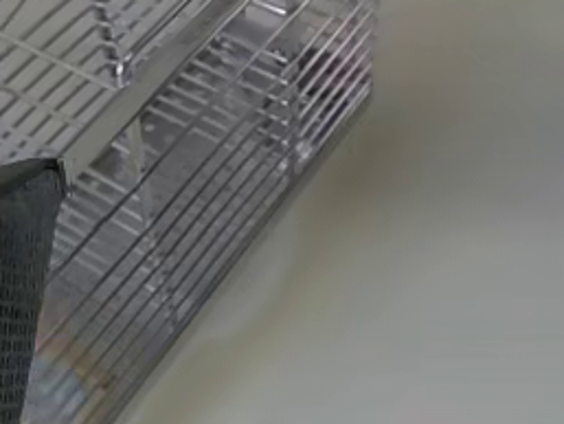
How far is pixel (358, 95) from where the picture was taken?
Answer:
The camera is 14.3 inches from pixel (358, 95).
Along the viewing direction, how far away is pixel (409, 163)?
Answer:
The depth is 14.0 inches.
Say the depth of pixel (209, 253).
Answer:
12.8 inches from the camera.
Camera-wise, pixel (330, 77) or pixel (71, 310), which is closer?
Answer:
Pixel (71, 310) is closest.
Pixel (332, 381) — depth?
Answer:
11.9 inches, roughly.
Is distance camera to pixel (317, 299) smaller than 30 inches? Yes or no?
Answer:
Yes.
Measure the straight-line distance from pixel (209, 253) to pixel (330, 77).
Answer:
It comes to 3.3 inches.
